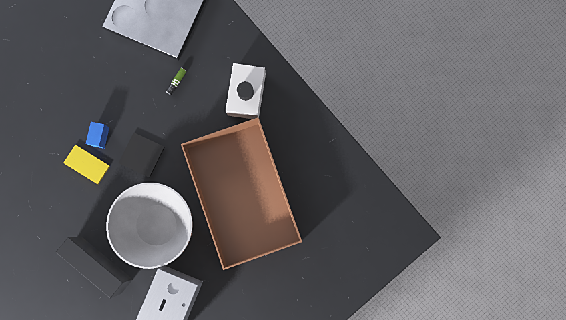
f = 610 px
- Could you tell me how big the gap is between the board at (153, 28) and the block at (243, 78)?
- 8.7 cm
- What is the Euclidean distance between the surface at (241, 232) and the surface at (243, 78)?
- 23.0 cm
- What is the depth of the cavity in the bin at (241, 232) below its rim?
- 4.3 cm
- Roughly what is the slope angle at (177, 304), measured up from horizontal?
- 0 degrees
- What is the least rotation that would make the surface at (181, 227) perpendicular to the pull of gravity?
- 42 degrees
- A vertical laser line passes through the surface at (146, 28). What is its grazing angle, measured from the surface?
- 90 degrees
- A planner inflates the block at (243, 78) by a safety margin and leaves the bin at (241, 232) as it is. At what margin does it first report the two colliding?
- 0.4 cm
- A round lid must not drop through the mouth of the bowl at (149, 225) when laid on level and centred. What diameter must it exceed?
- 11.7 cm
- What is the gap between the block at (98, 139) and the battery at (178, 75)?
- 10.2 cm
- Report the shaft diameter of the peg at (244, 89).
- 2.4 cm
